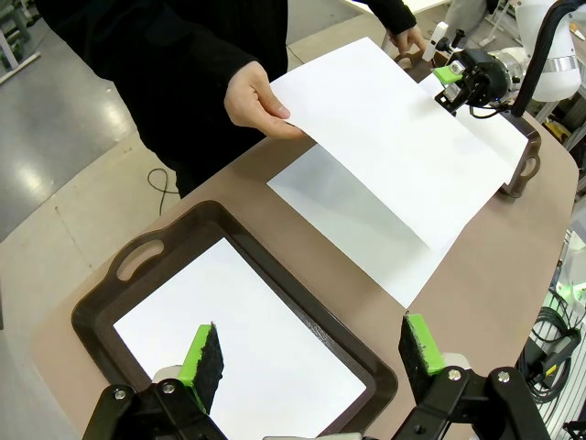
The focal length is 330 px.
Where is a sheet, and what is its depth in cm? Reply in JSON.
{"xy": [316, 185], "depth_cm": 54.5}
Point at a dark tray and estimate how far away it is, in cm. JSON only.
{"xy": [208, 224], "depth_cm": 49.1}
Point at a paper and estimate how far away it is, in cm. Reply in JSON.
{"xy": [286, 385], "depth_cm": 40.5}
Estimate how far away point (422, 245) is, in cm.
51.7
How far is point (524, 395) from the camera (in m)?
0.069
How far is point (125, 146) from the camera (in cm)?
161.4
